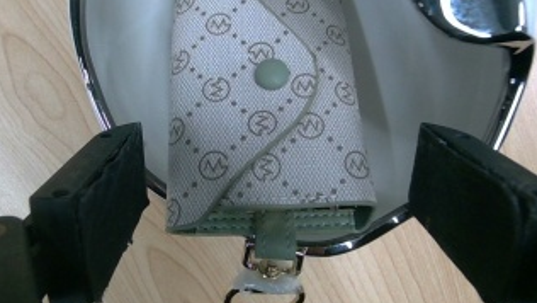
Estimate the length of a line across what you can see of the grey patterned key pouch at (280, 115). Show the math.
True span ≈ 4.8 cm
Edge pixels: (171, 113), (359, 118)
Apparent span = sqrt((359 - 171)^2 + (118 - 113)^2) = 188 px
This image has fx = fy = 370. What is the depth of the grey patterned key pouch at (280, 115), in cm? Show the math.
Distance from the camera = focal length * true span / apparent span = 370 * 4.8 / 188 = 9.4 cm
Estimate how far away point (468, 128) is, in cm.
9.7
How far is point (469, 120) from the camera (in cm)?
10.1
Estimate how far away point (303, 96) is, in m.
0.093
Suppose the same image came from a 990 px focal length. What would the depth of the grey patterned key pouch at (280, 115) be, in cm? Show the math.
Distance from the camera = focal length * true span / apparent span = 990 * 4.8 / 188 = 25.3 cm
